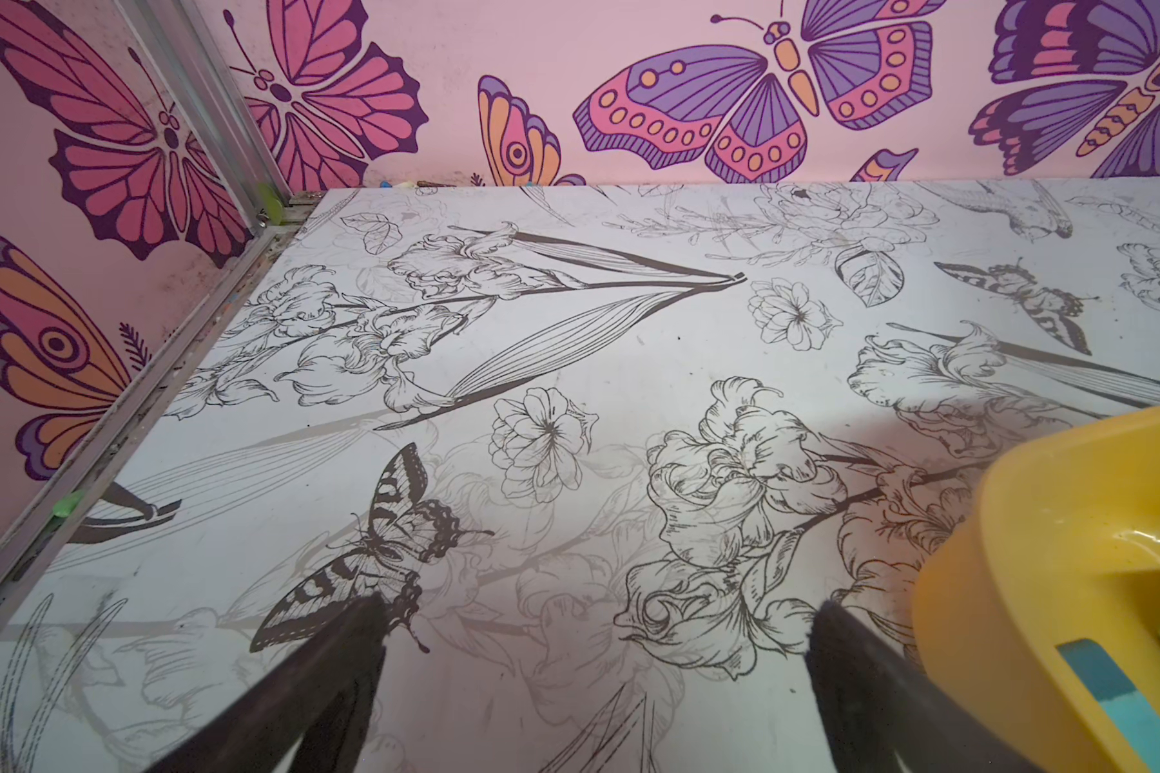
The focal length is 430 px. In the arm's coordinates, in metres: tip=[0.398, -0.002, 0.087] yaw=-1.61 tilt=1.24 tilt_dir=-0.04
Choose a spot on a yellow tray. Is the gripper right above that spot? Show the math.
Yellow tray: pixel (1093, 549)
Going straight down, the gripper lands at: (608, 703)
Error right in the image ≈ 0.203 m
Error up in the image ≈ 0.047 m
Image right, in the arm's axes = (cos(yaw), sin(yaw)) = (cos(-1.61), sin(-1.61)) = (-0.039, -0.999)
Image up, in the arm's axes = (-sin(yaw), cos(yaw)) = (0.999, -0.039)
Move = error right * image right + error up * image up = 0.203 * (-0.039, -0.999) + 0.047 * (0.999, -0.039) = (0.039, -0.205) m
Goal = tip + move = (0.398, -0.002) + (0.039, -0.205) = (0.437, -0.207) m
Distance to move = sqrt(0.039^2 + (-0.205)^2) = 0.209 m
Lined up (within 0.02 m)? 0.209 >= 0.02, so no
